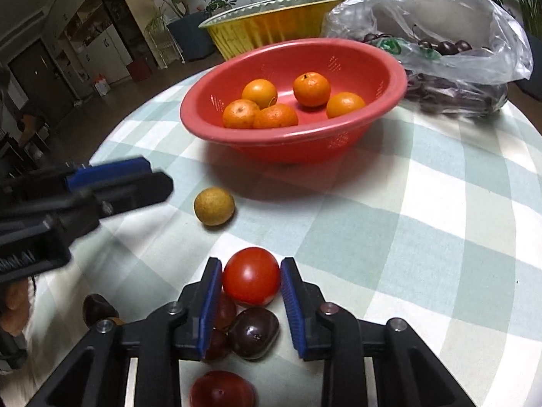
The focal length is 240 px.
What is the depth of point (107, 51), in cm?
260.3
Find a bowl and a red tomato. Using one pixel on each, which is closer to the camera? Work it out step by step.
Bowl: at (355, 67), depth ~ 19.4 cm
Red tomato: at (250, 280), depth ~ 11.0 cm
Comparison: 11.0 < 19.4
Closer to the camera: red tomato
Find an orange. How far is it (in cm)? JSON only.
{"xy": [312, 87], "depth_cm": 20.4}
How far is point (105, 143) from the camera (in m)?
0.35
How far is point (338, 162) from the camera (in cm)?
17.4
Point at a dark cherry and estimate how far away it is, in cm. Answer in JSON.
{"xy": [252, 334], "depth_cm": 9.9}
